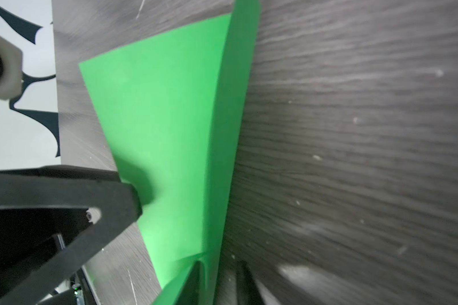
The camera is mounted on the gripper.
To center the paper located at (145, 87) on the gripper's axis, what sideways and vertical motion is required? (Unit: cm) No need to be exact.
left 3 centimeters, up 8 centimeters
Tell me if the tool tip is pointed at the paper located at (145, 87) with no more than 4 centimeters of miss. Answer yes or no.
no
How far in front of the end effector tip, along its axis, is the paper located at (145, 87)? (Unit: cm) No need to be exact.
3 centimeters
